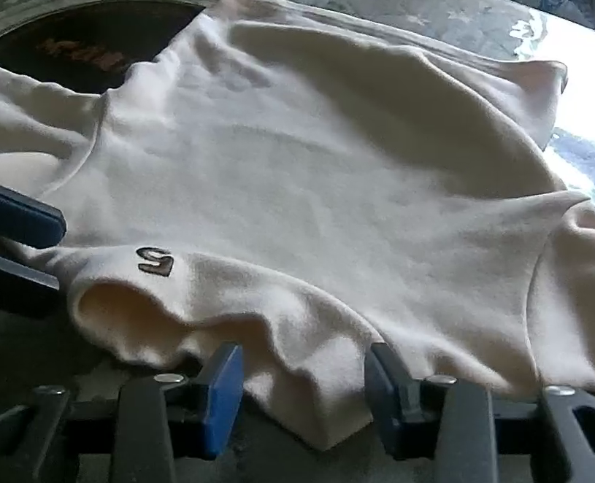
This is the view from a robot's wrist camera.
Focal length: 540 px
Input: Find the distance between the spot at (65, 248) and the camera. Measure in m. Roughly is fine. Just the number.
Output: 0.21
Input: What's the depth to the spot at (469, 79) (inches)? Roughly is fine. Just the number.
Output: 13
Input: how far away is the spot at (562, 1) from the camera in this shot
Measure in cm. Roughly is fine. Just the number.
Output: 136
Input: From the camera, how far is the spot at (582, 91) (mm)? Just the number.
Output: 368
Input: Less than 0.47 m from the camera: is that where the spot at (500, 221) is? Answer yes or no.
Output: yes
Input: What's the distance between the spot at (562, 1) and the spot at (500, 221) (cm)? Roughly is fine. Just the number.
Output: 151
